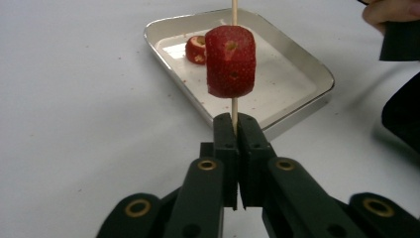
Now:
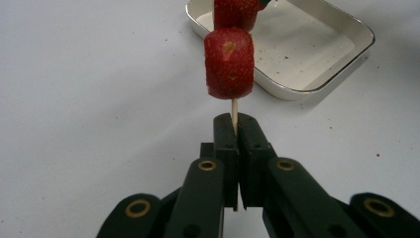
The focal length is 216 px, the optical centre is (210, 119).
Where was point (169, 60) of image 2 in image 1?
[115, 81]
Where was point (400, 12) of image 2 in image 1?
[368, 61]
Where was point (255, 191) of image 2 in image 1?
on the gripper
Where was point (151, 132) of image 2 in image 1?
[66, 158]
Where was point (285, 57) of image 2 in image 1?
hidden
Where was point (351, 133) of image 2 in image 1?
hidden
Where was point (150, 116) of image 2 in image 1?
[71, 139]
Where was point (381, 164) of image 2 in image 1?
hidden
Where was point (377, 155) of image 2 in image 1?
hidden
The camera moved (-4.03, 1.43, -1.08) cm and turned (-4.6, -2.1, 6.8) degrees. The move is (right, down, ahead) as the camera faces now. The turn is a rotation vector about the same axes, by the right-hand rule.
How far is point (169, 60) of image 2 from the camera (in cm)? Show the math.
Same point in image 1: (115, 81)
Lens distortion: small
Without the rotation = (115, 81) rotated by (4.6, 2.1, -6.8) degrees = (118, 75)
Parallax in x = 118 - 169 = -51 px
Pixels from centre = 118 - 210 = -92 px
Depth = (focal length × move right - pixels from centre × move ahead) / parallax = (216 × (-4.03) - (-92) × (-1.08)) / (-51) = (-870.48 - 99.36) / (-51) = -969.84 / (-51) = 19.0 cm
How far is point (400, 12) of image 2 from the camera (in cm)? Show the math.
Same point in image 1: (368, 61)
Lens distortion: small
Without the rotation = (368, 61) rotated by (4.6, 2.1, -6.8) degrees = (376, 20)
Parallax in x = 376 - 400 = -24 px
Pixels from centre = 376 - 210 = 166 px
Depth = (focal length × move right - pixels from centre × move ahead) / parallax = (216 × (-4.03) - 166 × (-1.08)) / (-24) = (-870.48 - (-179.28)) / (-24) = -691.2 / (-24) = 28.8 cm
